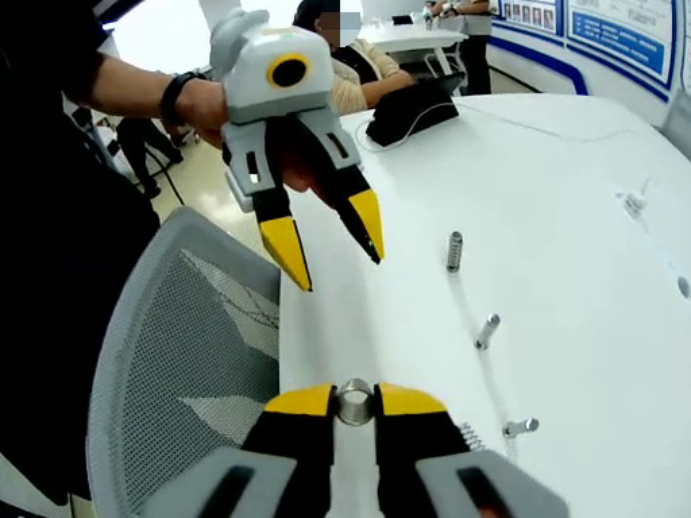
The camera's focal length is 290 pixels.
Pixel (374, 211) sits 0.188 metres from the camera.
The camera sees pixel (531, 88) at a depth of 2.257 metres.
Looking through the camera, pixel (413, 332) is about 0.288 metres away.
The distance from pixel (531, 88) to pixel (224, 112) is 3.494 metres.
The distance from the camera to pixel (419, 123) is 0.547 metres.
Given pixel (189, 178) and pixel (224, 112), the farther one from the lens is pixel (189, 178).
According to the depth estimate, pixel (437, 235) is 0.363 metres from the camera.
